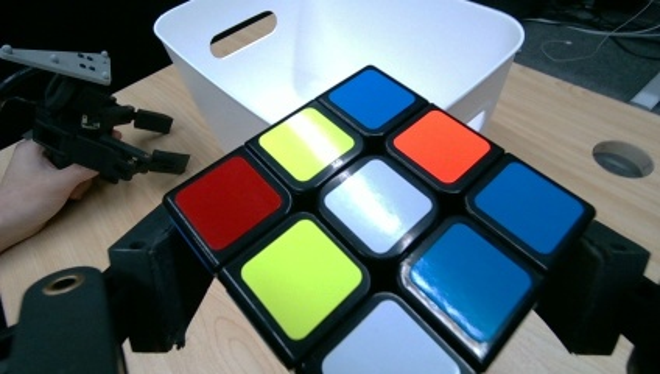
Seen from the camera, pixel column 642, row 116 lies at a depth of 364 mm.
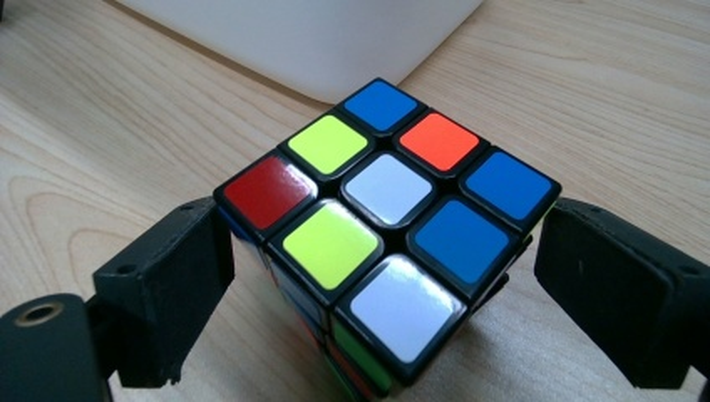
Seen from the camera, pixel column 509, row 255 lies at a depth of 67 mm.
